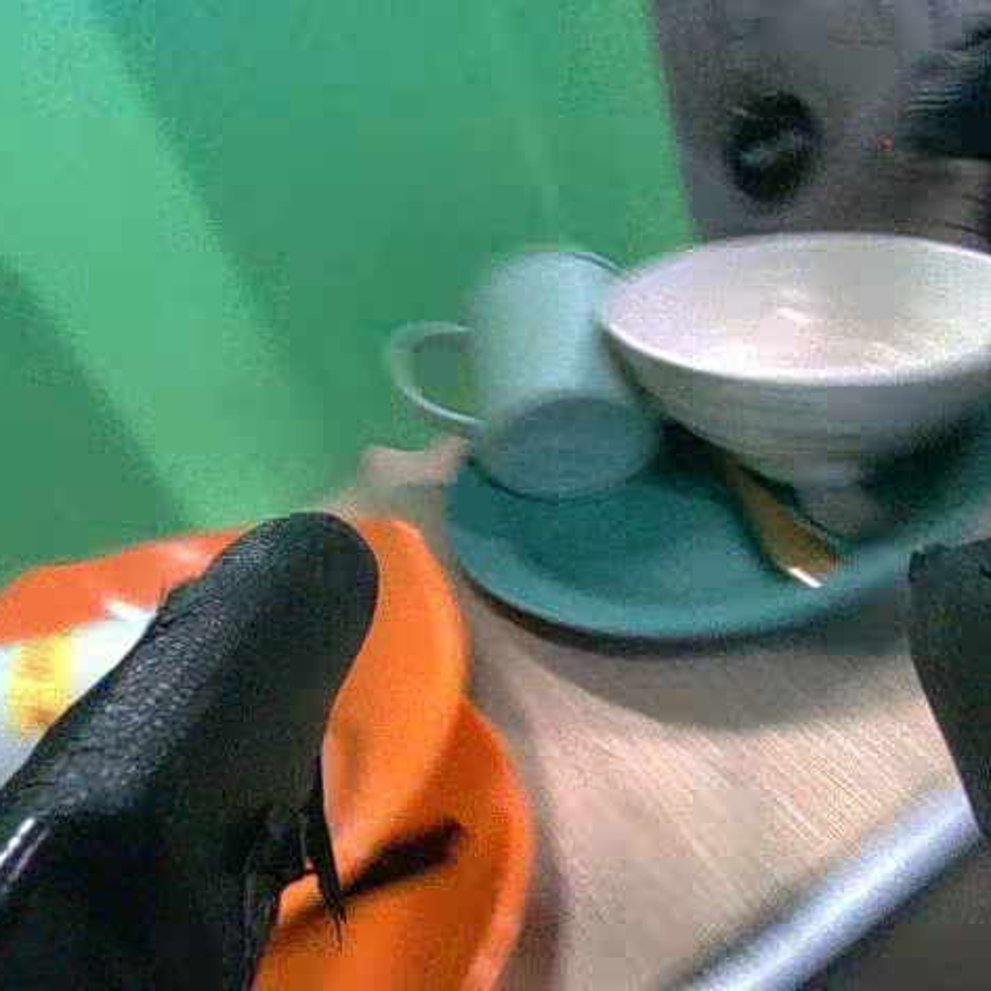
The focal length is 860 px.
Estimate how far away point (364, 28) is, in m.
0.360
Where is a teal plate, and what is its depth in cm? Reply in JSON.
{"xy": [649, 559], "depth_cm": 31.0}
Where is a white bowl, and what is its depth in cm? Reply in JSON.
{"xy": [821, 351], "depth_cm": 33.5}
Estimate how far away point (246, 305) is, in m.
0.382
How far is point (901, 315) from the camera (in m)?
0.329
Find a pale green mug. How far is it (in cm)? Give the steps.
Location: (561, 429)
Edges: (489, 273), (552, 495)
Apparent span = √((552 − 489)² + (495 − 273)²) = 231 px
Actual span ≈ 9.3 cm
Depth = focal length × actual span ÷ apparent span = 860 × 9.3 ÷ 231 = 34.6 cm
